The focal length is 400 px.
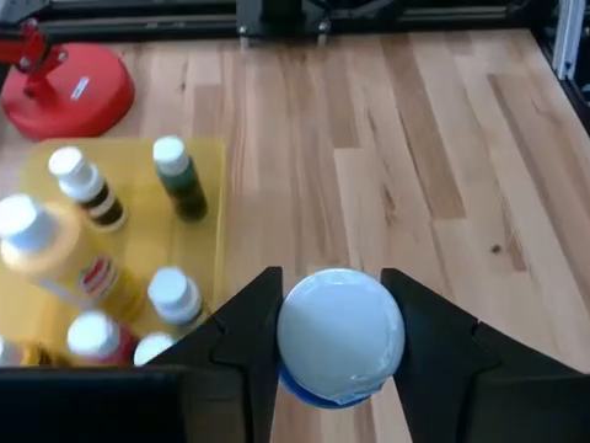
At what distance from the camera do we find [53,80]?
1.540 feet

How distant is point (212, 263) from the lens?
39.6 centimetres

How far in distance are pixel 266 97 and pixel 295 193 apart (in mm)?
148

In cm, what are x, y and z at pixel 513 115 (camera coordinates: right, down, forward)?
(27.5, -13.4, 49.8)

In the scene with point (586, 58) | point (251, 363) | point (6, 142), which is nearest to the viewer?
point (251, 363)

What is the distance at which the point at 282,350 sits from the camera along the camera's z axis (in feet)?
0.264

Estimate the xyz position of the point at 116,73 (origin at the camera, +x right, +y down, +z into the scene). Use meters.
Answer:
(-0.217, -0.180, 0.483)

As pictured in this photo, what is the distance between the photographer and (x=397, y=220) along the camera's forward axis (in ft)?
1.383

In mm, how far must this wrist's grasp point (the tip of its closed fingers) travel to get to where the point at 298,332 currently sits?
31

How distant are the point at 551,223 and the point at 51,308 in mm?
513

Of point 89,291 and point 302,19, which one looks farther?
point 302,19

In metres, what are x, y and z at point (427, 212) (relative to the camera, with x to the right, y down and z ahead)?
(0.142, -0.010, 0.427)

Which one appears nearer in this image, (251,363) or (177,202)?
(251,363)

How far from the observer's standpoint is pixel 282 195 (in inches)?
17.14

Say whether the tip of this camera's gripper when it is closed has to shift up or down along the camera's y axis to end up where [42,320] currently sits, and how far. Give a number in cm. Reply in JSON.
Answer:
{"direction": "down", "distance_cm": 7.1}

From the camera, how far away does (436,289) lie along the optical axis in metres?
0.386

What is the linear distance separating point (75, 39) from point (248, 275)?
0.422 m

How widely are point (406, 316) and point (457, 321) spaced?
1.3 cm

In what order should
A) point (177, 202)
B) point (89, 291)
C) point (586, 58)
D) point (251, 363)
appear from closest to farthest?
1. point (251, 363)
2. point (89, 291)
3. point (177, 202)
4. point (586, 58)

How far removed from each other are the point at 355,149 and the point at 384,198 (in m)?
0.072

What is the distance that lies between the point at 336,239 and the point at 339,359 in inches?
13.18

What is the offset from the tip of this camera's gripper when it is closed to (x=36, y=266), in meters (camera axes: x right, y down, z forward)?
(-0.171, 0.008, 0.136)

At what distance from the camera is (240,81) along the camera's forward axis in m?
0.518

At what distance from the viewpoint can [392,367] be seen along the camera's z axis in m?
0.079

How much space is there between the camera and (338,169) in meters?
0.453

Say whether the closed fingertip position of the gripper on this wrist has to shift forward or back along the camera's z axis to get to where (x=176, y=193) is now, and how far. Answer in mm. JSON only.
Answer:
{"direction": "forward", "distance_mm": 260}
